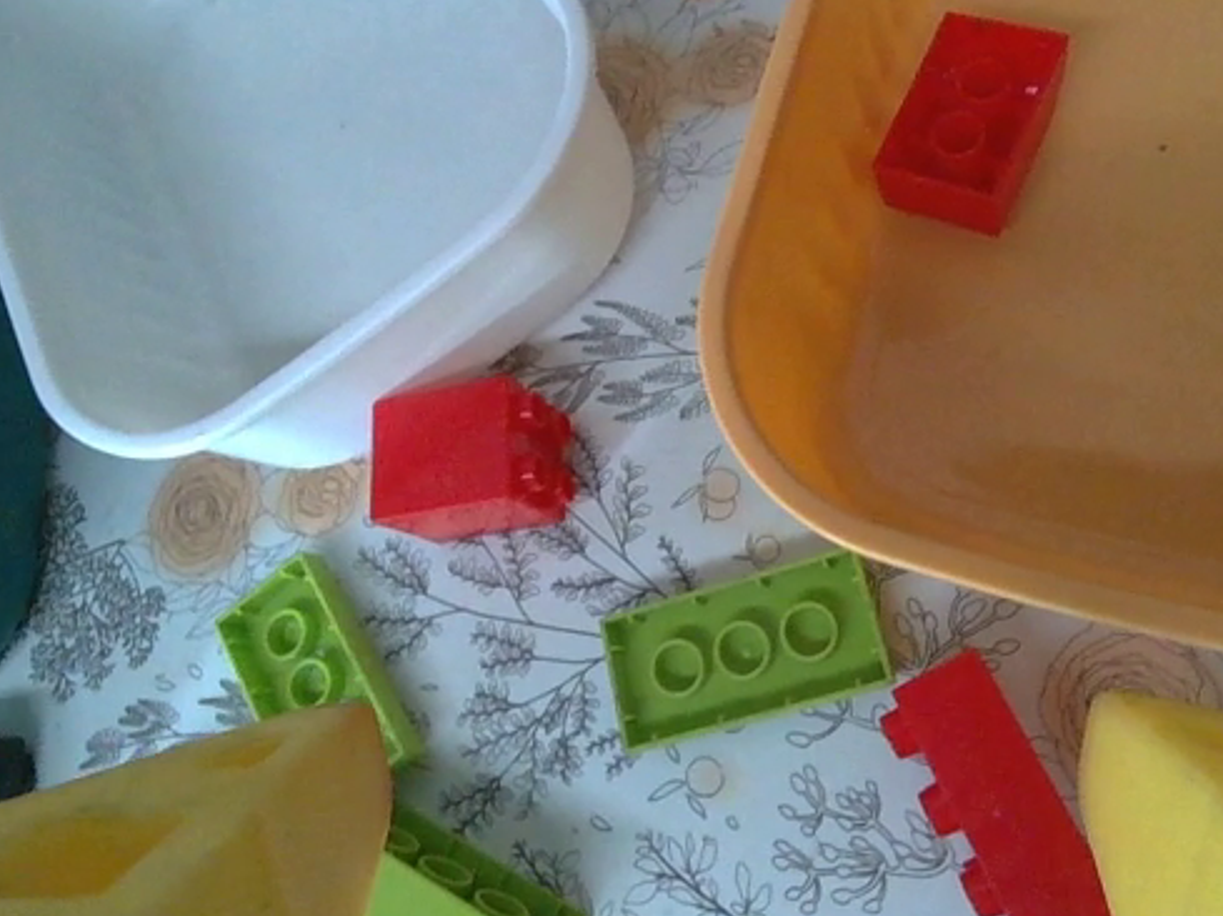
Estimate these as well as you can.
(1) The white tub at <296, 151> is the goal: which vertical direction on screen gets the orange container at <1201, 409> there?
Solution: up
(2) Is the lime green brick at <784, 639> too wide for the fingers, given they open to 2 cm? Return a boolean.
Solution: true
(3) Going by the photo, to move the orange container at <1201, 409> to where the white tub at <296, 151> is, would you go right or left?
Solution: left
